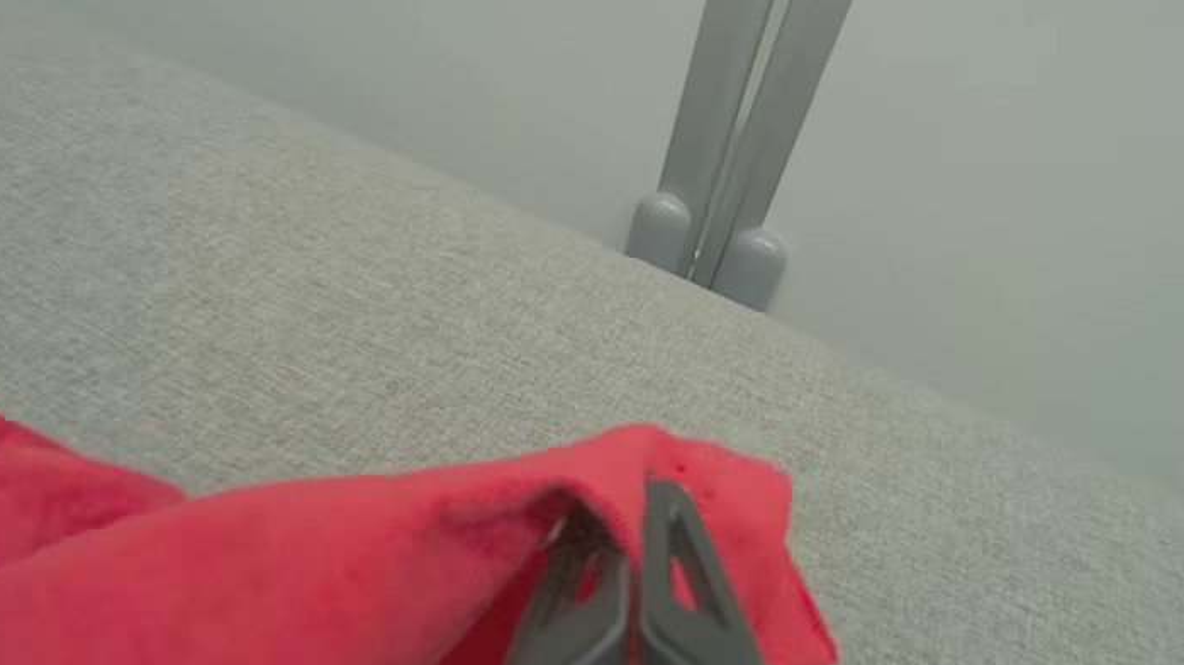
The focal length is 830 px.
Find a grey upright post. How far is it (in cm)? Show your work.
Pixel: (740, 46)
Edges: (699, 23), (827, 63)
Span in pixels = sqrt((827 - 699)**2 + (63 - 23)**2) = 134 px
Real span ~ 7.8 cm
Distance = focal length * real span / span in pixels = 830 * 7.8 / 134 = 48.3 cm
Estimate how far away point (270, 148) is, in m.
0.29
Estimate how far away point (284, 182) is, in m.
0.27
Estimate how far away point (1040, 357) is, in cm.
53.3
